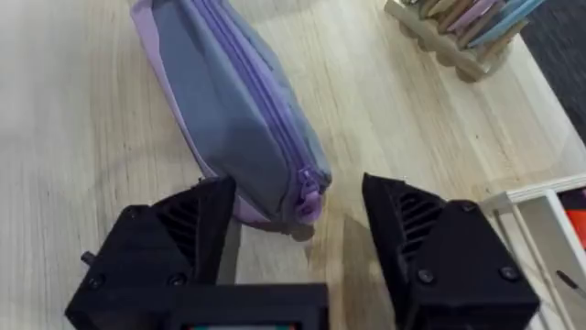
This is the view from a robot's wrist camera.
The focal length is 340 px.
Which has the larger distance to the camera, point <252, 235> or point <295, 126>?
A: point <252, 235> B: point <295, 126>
A
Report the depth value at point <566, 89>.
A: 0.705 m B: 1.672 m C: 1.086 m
B
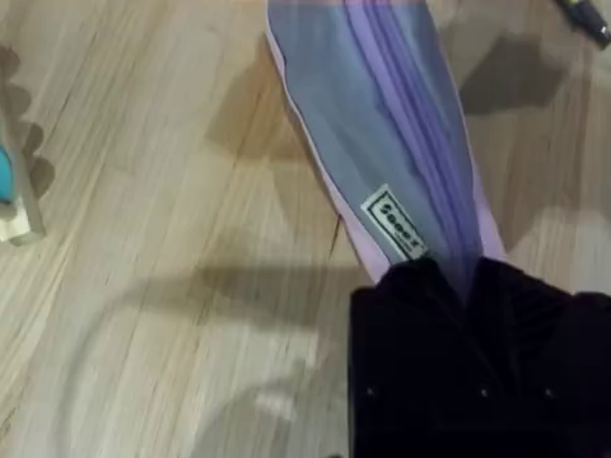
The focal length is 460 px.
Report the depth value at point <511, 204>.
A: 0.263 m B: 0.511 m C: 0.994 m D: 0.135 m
A
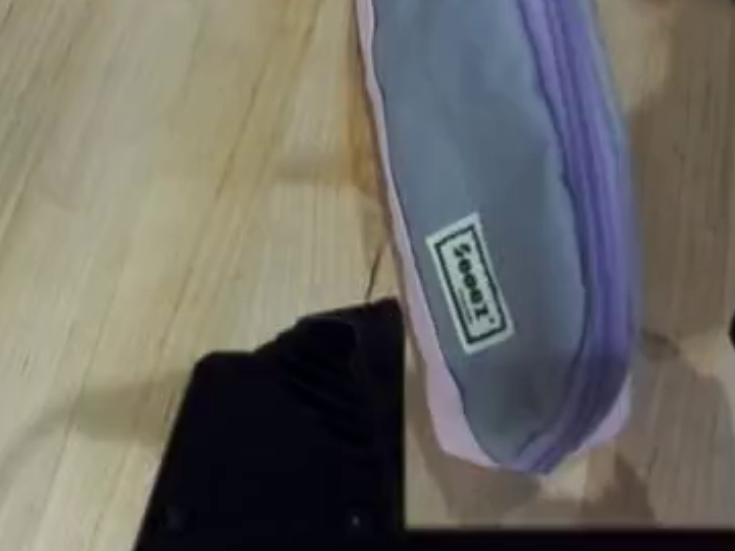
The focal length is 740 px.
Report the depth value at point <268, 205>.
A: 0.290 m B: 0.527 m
A
